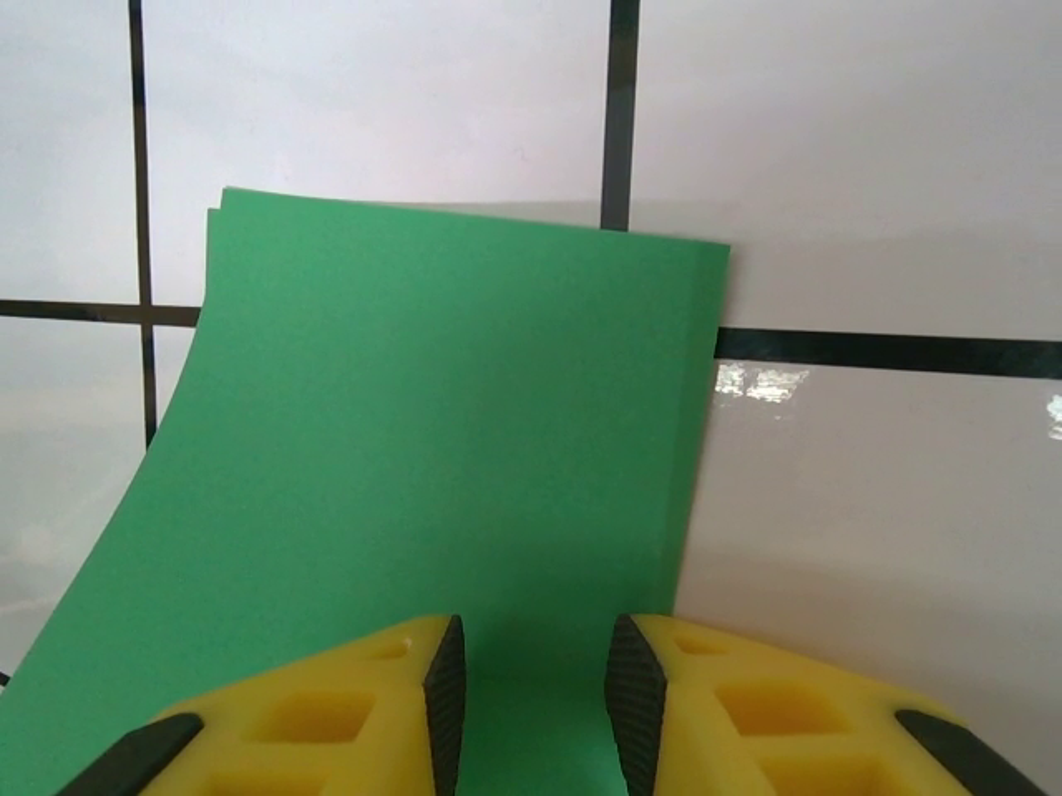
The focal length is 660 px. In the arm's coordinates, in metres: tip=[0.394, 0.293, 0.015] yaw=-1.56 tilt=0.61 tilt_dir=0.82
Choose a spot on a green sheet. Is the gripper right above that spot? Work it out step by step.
Green sheet: pixel (437, 413)
Where the gripper would land: (550, 642)
Offset right in the picture ≈ -0.018 m
Offset up in the picture ≈ 0.033 m
Picture right, in the arm's axes = (cos(yaw), sin(yaw)) = (cos(-1.56), sin(-1.56)) = (0.011, -1.000)
Picture up, in the arm's axes = (-sin(yaw), cos(yaw)) = (1.000, 0.011)
Move = offset right · picture right + offset up · picture up = -0.018 · (0.011, -1.000) + 0.033 · (1.000, 0.011) = (0.033, 0.018) m
New position = tip + move = (0.394, 0.293) + (0.033, 0.018) = (0.427, 0.311) m
Length of the move = √(0.033² + 0.018²) = 0.038 m
Lined up (within 0.02 m)? 0.038 ≥ 0.02, so no
